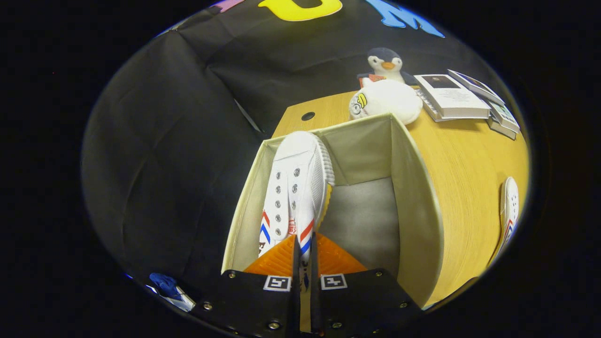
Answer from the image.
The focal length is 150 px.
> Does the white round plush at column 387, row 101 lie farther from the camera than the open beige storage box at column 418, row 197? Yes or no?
Yes.
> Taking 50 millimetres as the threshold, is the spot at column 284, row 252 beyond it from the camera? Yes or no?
Yes.
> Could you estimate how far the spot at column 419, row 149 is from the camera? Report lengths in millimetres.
268 millimetres.
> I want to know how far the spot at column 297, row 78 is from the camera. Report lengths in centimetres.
56.1 centimetres.
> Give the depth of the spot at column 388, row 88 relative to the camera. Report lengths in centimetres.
25.8 centimetres.
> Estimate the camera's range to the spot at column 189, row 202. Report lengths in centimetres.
55.9 centimetres.
